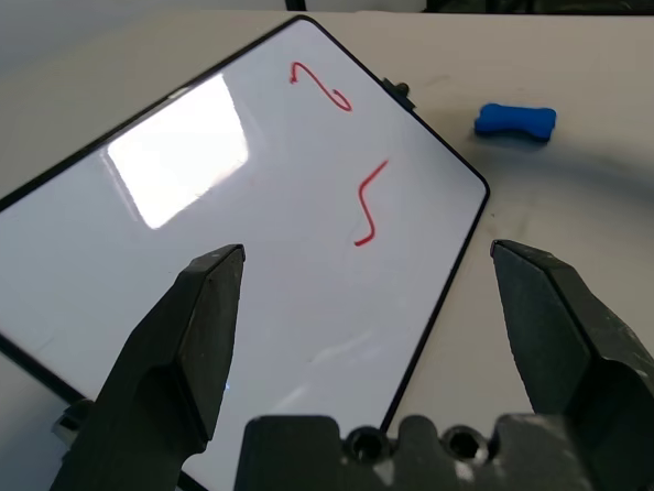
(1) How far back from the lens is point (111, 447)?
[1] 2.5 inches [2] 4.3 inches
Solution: [1] 2.5 inches
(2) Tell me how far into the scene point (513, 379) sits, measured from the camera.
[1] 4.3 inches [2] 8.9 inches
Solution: [2] 8.9 inches
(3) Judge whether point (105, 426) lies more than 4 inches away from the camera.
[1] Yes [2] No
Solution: [2] No
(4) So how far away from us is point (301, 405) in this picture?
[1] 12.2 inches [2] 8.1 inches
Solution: [2] 8.1 inches
